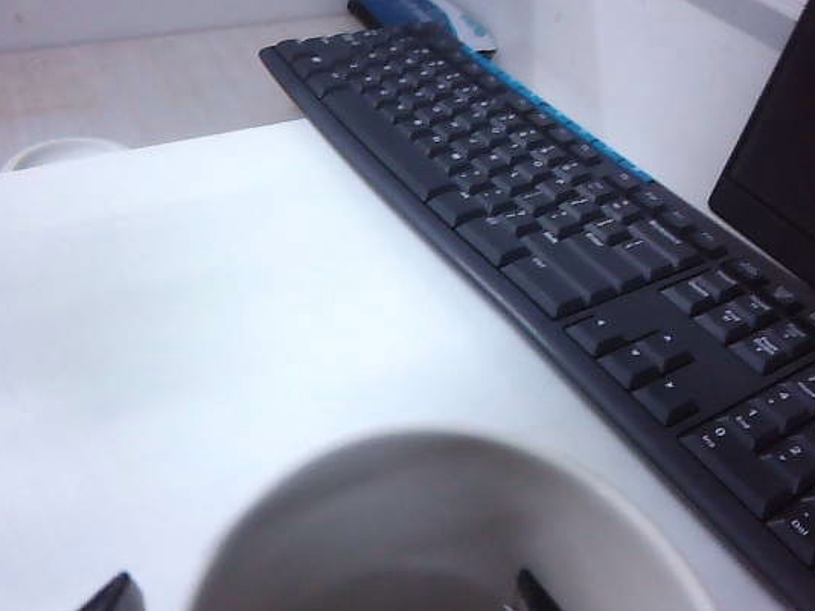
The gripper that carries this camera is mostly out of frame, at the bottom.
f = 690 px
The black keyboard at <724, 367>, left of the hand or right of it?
right

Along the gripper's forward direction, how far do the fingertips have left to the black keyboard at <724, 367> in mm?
166

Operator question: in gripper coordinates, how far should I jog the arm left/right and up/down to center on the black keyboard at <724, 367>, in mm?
right: 138; down: 82

